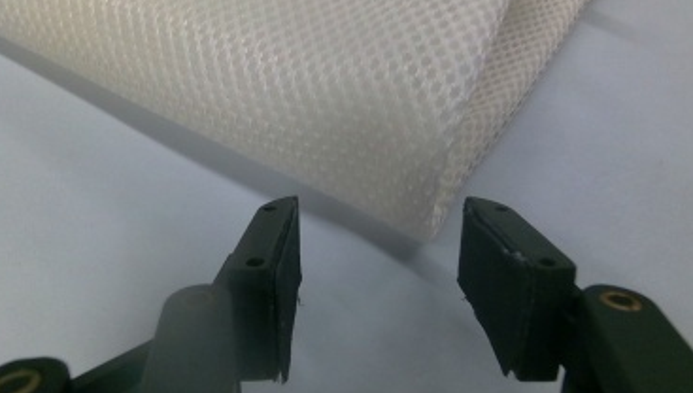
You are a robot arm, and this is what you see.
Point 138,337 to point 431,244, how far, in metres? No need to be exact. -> approximately 0.09 metres
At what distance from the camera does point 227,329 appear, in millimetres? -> approximately 60 millimetres
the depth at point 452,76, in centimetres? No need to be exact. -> approximately 9 centimetres
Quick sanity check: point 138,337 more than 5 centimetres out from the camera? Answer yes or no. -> yes
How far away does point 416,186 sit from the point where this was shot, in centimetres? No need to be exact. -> approximately 10 centimetres
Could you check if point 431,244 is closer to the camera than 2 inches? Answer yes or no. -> no
